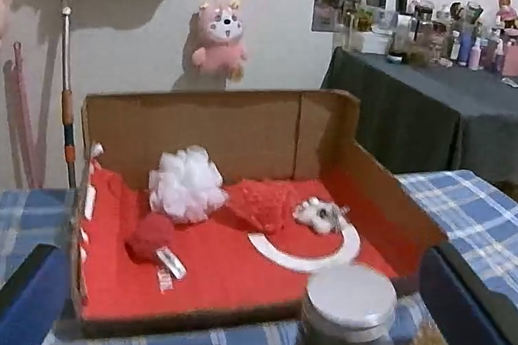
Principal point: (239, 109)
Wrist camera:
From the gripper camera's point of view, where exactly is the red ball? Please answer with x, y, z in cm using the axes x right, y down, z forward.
(-9.6, 11.7, 42.5)

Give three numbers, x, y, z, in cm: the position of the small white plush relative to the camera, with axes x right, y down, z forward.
(9.6, 11.3, 52.3)

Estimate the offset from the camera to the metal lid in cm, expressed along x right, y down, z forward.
(6.5, 10.1, 23.6)

